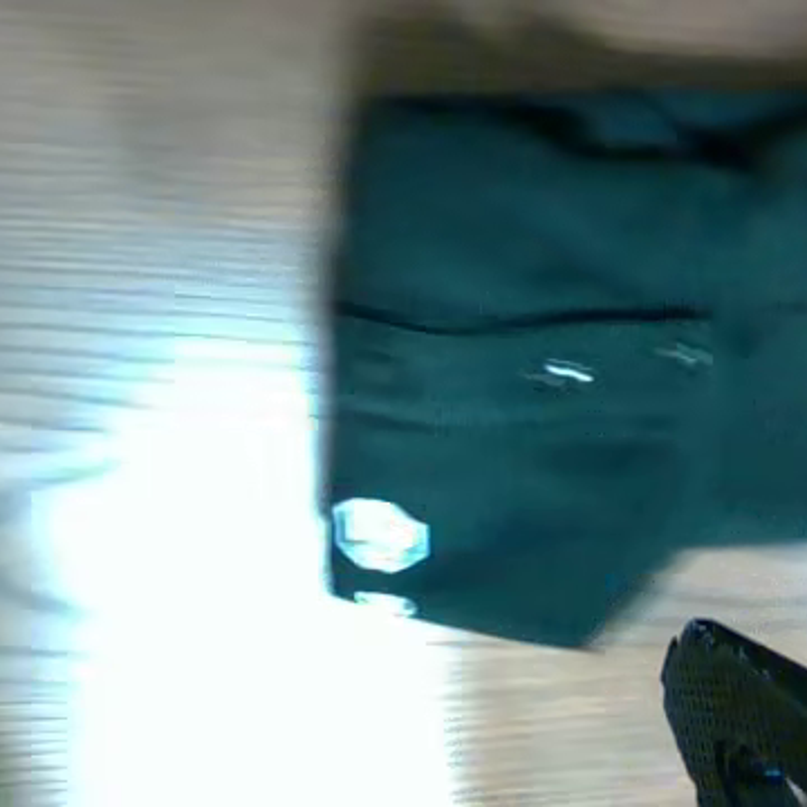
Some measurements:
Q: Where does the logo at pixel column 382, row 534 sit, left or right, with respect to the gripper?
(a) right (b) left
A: (a) right
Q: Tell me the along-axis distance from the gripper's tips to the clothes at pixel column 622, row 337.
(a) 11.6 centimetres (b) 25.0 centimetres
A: (a) 11.6 centimetres
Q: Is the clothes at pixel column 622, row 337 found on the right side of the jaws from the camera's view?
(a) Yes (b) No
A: (a) Yes
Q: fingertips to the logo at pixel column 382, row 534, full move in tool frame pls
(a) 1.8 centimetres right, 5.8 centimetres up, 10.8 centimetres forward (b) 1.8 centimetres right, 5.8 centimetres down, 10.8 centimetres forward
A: (b) 1.8 centimetres right, 5.8 centimetres down, 10.8 centimetres forward
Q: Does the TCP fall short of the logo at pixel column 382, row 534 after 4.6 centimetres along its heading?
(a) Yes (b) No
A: (a) Yes
